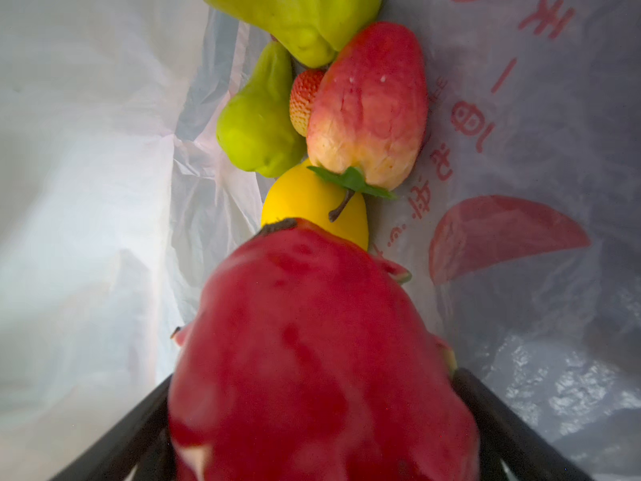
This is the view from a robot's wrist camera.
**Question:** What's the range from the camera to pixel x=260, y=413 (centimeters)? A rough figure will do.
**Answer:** 7 centimeters.

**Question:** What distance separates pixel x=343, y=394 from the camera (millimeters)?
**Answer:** 66 millimeters.

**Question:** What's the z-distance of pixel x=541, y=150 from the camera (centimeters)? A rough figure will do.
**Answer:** 10 centimeters.

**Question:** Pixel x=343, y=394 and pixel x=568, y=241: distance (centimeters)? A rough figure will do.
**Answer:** 10 centimeters.

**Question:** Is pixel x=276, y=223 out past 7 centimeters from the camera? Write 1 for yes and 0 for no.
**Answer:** 1

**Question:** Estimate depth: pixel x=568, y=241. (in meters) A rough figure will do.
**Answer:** 0.10 meters.

